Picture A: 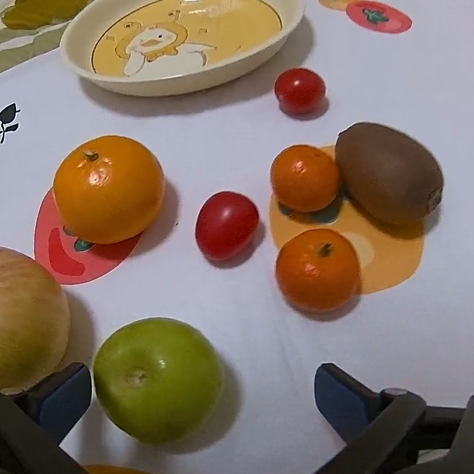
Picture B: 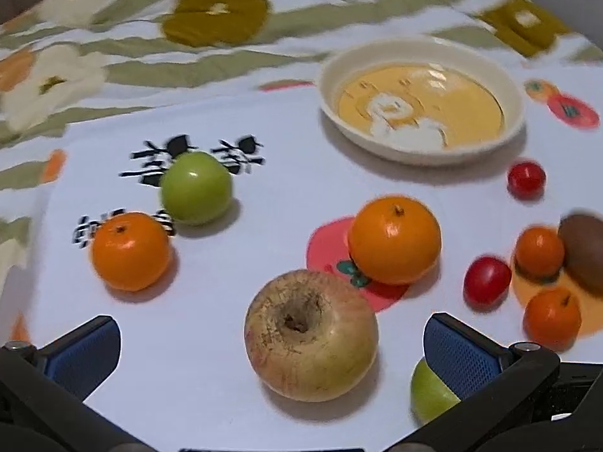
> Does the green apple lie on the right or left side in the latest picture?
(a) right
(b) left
b
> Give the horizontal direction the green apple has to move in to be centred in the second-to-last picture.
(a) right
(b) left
a
